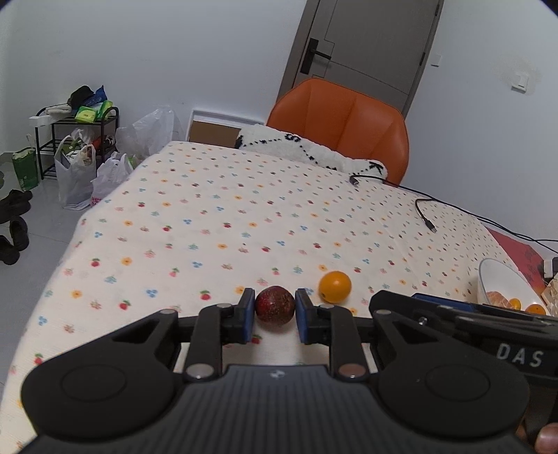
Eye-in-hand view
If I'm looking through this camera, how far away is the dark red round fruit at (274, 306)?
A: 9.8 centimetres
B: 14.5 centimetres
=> B
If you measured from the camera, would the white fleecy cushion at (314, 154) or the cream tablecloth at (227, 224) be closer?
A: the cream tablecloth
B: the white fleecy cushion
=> A
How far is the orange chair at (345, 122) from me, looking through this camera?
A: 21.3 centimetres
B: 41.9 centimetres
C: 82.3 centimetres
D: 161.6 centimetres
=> C
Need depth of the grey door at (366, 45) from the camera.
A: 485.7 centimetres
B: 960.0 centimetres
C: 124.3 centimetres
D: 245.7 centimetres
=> C
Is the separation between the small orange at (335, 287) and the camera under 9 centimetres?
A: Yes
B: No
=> B
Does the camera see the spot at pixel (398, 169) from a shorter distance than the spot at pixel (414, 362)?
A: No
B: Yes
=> A
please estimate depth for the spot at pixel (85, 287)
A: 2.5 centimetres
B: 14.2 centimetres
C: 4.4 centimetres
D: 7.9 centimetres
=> B
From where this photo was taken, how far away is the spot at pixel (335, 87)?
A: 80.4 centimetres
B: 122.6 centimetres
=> A
